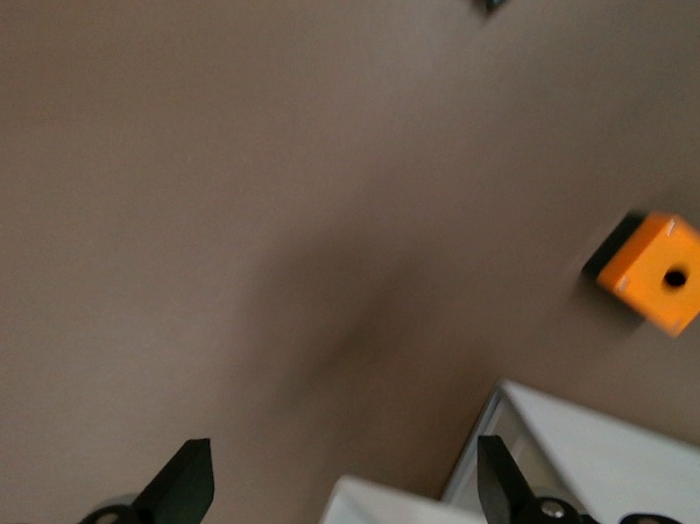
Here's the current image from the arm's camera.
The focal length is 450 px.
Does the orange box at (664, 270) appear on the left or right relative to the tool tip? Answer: right
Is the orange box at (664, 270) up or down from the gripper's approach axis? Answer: up
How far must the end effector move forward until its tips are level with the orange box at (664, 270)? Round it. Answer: 22 centimeters
